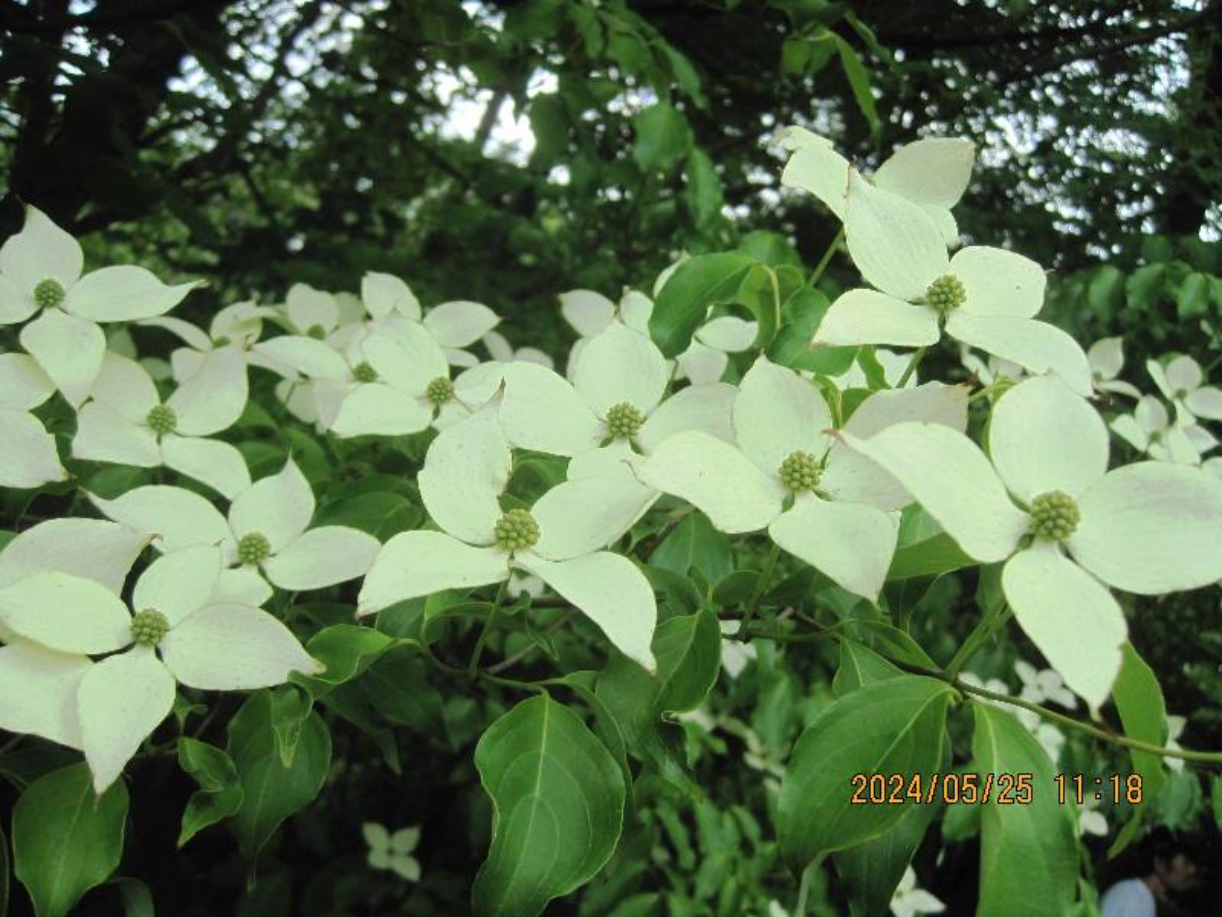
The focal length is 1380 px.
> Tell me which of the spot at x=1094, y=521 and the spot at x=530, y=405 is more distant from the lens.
the spot at x=530, y=405
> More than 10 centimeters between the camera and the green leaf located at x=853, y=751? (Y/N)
Y
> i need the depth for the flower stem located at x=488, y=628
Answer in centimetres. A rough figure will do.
37 centimeters
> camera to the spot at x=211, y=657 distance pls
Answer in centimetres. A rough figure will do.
37 centimeters
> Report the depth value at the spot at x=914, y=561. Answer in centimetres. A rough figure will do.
35 centimeters
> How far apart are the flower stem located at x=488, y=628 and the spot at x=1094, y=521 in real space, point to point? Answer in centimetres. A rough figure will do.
16 centimeters
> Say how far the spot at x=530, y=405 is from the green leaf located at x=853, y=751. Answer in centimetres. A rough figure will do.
14 centimeters
